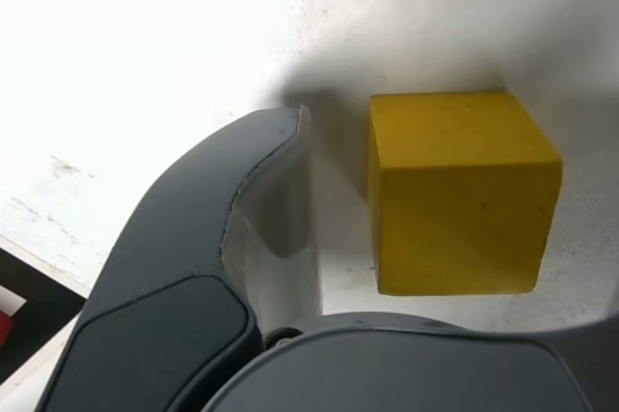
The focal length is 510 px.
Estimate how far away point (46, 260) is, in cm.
18.5
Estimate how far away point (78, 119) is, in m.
0.154
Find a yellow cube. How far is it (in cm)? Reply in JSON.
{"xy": [460, 192], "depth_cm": 11.5}
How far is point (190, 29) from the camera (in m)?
0.138
